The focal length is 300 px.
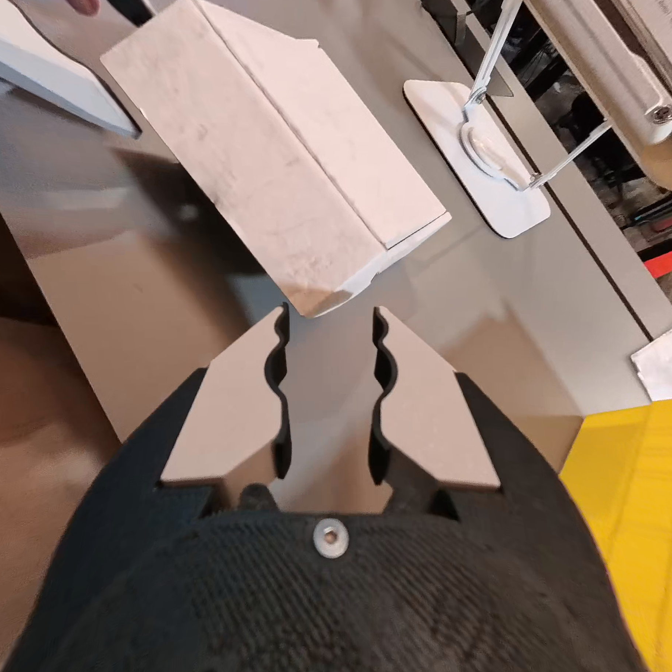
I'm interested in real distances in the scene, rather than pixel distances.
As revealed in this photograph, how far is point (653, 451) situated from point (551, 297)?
0.19 metres

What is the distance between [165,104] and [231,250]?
0.07 metres

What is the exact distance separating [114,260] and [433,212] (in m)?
0.19

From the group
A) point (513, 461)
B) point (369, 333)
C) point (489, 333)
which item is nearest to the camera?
point (513, 461)

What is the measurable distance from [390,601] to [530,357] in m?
0.31

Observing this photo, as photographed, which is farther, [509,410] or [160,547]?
[509,410]

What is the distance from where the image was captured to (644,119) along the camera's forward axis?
0.703 ft

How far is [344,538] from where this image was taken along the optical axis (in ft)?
0.17

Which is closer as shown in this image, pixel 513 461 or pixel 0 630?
pixel 513 461

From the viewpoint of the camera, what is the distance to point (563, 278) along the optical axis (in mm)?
376

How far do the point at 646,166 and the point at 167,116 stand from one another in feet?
1.10

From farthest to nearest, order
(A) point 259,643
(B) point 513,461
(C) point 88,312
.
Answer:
(C) point 88,312 > (B) point 513,461 > (A) point 259,643

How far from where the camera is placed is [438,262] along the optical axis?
276 mm

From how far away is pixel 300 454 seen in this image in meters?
0.17

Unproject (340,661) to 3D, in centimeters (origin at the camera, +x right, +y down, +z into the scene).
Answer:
(0.1, 4.2, 3.9)

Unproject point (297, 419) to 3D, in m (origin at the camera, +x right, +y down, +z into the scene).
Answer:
(-0.022, 0.048, 0.172)

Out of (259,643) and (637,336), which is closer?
(259,643)

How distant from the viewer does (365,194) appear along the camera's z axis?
0.15 m

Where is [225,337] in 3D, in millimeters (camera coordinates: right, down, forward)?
(-63, 0, 168)

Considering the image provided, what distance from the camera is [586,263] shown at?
0.42 m

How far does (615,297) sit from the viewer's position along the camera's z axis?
42.8cm

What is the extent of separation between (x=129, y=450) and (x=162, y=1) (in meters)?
0.34

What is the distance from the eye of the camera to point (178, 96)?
13.3 centimetres
